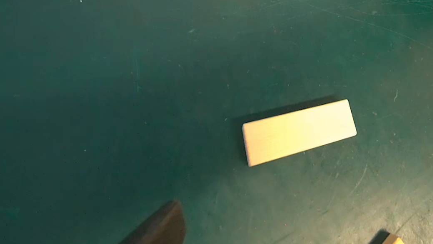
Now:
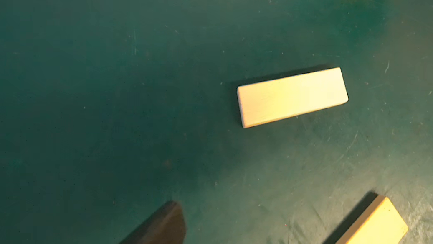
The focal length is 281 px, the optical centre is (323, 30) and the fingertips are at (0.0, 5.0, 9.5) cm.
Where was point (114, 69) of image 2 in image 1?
[115, 108]
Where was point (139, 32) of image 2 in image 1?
[141, 67]
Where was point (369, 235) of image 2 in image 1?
out of view
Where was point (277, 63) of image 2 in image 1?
[283, 95]
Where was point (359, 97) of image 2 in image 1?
[367, 128]
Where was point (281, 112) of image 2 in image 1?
[287, 149]
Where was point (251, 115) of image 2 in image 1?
[257, 154]
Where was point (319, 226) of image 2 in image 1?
out of view
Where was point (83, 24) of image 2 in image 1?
[84, 61]
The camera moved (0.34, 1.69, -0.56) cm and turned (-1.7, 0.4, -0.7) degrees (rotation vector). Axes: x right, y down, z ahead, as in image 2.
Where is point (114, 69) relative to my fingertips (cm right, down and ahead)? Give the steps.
In image 1: (115, 108)
Lens distortion: small, but non-square pixels can throw off triangulation
Estimated depth ~ 20.1 cm
Right of the camera ~ -15.0 cm
Down from the camera ~ 2.6 cm
From the fingertips = (right, down, depth) - fingertips = (-15.0, 2.6, 20.1) - (0.0, 5.0, 9.5) = (-15.0, -2.4, 10.6) cm
Is that point where the fingertips would close? no
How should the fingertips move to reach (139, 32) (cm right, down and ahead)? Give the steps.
In image 1: (141, 67)
Lens distortion: small
With the camera's turn undone = (141, 67) rotated by (1.7, -0.4, 0.7) degrees = (138, 56)
Disparity in y = 56 - 32 = 24 px
Pixels from centre = 56 - 30 = 26 px
Depth = (focal length * move down - pixels from centre * move ahead) / disparity = (281 * 1.69 - 26 * (-0.56)) / 24 = (474.89 - (-14.56)) / 24 = 489.45 / 24 = 20.4 cm
Right of the camera = (x - centre x) * depth / focal length = (139 - 323) * 20.4 / 281 = -13.4 cm
Down from the camera = (y - centre y) * depth / focal length = (32 - 30) * 20.4 / 281 = 0.1 cm
From the fingertips = (right, down, depth) - fingertips = (-13.4, 0.1, 20.4) - (0.0, 5.0, 9.5) = (-13.4, -4.9, 10.9) cm
Is that point where the fingertips would close? no
